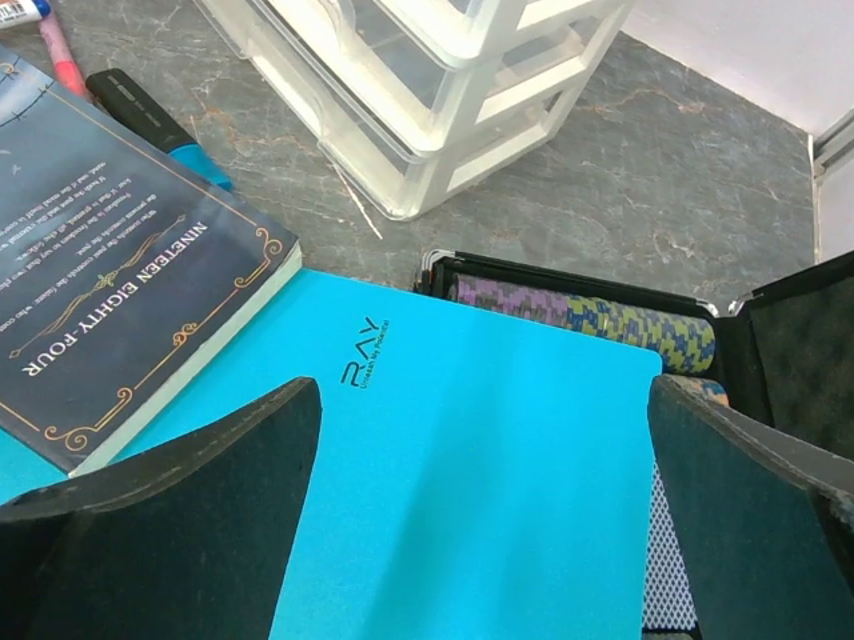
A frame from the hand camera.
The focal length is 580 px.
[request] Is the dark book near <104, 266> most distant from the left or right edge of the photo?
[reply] right
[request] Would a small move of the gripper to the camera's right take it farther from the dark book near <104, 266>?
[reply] yes
